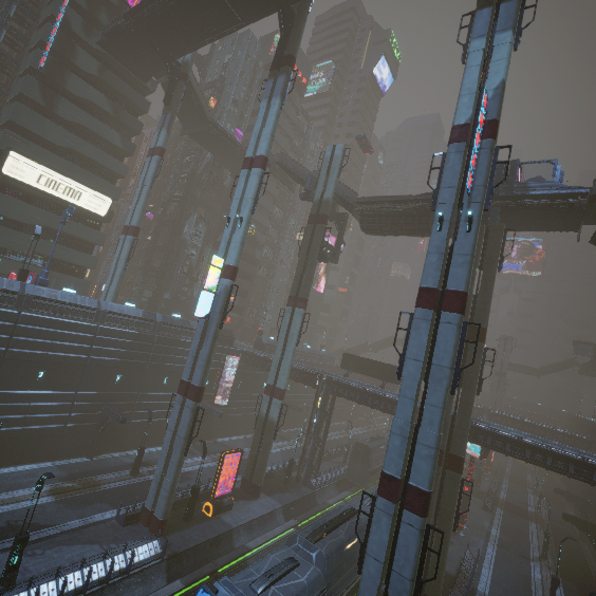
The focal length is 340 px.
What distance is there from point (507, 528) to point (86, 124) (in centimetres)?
6694

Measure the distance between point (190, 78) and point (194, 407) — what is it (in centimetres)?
3763

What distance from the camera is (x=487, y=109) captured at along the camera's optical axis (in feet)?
57.5

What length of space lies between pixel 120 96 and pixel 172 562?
47095 millimetres

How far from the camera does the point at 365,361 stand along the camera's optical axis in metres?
42.5

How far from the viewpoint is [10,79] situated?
3568 cm

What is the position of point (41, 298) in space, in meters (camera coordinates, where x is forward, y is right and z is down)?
(26.30, -20.60, 0.03)

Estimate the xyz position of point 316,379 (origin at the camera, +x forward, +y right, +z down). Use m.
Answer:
(39.88, 2.08, 9.53)

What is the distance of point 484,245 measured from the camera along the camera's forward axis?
86.7 feet

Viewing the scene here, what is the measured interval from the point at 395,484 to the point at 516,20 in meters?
24.2

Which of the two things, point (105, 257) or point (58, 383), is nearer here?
point (58, 383)

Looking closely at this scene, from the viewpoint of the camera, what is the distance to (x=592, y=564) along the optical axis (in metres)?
37.7

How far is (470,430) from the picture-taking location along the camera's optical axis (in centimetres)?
3086

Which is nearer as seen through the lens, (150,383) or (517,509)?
(150,383)

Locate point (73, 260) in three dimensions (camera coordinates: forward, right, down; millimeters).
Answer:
(37499, -25718, -4308)

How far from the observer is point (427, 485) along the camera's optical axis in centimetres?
1515

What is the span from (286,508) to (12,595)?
21.6 meters

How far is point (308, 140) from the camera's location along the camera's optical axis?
68.9 meters

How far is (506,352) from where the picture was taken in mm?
75881

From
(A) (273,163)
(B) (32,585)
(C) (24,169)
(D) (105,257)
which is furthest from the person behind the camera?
(D) (105,257)

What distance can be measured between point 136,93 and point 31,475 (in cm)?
4182

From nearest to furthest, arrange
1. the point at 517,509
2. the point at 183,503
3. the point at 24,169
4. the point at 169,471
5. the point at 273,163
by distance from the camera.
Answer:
the point at 169,471, the point at 183,503, the point at 24,169, the point at 273,163, the point at 517,509
